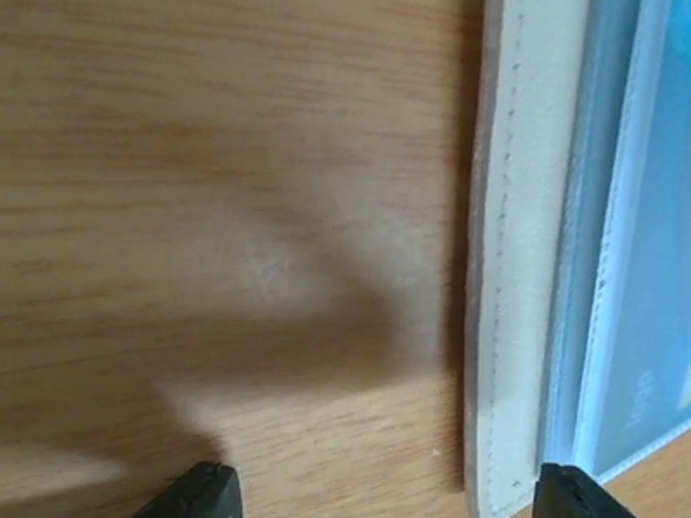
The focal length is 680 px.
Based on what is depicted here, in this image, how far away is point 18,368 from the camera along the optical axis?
7.7 centimetres

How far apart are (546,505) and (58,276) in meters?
0.069

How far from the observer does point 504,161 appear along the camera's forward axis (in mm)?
88

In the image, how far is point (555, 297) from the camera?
0.102m

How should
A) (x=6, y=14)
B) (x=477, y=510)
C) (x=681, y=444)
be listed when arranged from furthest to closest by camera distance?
(x=681, y=444), (x=477, y=510), (x=6, y=14)

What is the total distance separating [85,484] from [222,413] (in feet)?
0.062

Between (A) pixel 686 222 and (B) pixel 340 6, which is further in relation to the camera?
(A) pixel 686 222

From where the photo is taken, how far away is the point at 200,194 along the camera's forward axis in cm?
7.8

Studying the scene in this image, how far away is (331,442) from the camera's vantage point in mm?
104

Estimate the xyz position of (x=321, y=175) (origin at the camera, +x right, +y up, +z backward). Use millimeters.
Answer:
(-3, 10, -84)

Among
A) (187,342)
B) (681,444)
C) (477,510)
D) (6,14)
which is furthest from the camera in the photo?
(681,444)

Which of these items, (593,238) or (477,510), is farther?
(477,510)

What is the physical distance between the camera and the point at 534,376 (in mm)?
110

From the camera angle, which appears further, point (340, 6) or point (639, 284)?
point (639, 284)

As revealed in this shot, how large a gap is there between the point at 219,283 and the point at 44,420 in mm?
26

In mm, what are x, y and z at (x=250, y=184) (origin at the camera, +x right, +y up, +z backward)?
(-11, 9, -80)

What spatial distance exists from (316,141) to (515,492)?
0.076m

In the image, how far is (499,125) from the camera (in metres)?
0.085

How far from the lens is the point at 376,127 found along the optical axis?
0.277 feet

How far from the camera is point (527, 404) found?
11.2 centimetres

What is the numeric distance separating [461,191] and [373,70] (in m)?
0.023

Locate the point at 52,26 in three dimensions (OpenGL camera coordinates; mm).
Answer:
(-27, 22, -65)

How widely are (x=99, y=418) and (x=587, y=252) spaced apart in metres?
0.069
